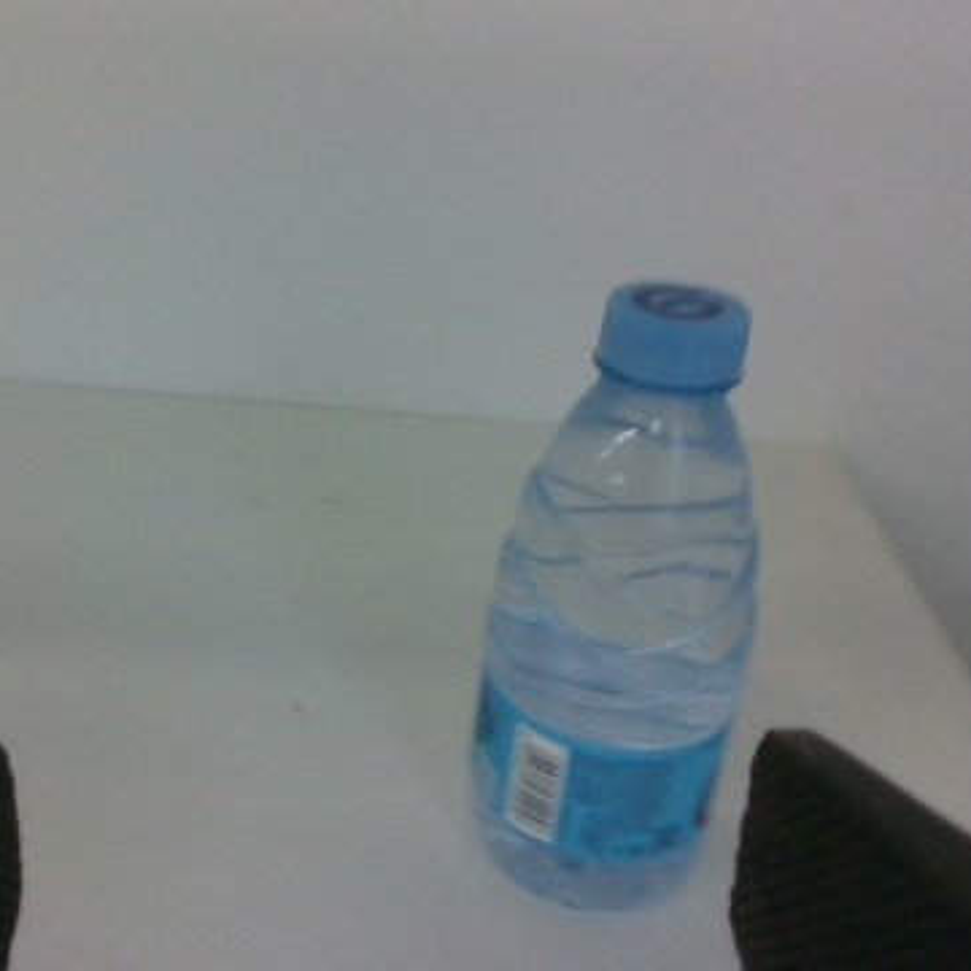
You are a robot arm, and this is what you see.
1. fingertips to the blue cap at (672, 346) under 400 mm? (Y/N)
Y.
